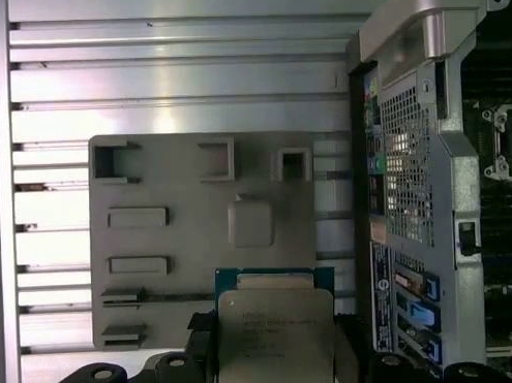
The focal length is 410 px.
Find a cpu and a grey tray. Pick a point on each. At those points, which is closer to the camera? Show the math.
Cpu: at (274, 334), depth ≈ 14.5 cm
Grey tray: at (189, 188), depth ≈ 39.6 cm
Compare the depths: 14.5 < 39.6
Closer: cpu
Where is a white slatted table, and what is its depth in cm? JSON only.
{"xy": [181, 44], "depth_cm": 40.4}
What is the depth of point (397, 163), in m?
0.324
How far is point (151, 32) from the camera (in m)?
0.403
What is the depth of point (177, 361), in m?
0.109
